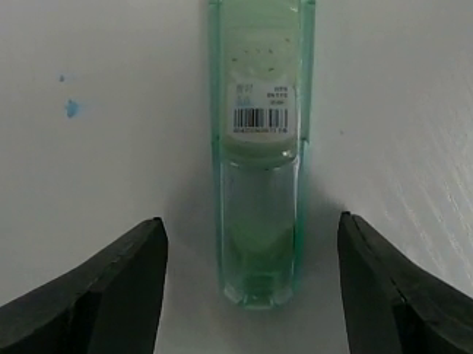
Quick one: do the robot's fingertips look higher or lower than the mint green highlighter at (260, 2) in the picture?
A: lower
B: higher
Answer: A
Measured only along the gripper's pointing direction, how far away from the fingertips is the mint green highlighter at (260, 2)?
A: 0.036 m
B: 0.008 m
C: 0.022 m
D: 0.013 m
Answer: A
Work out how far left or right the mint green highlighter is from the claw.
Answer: right 0.003 m
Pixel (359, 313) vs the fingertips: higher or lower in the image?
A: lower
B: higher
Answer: A
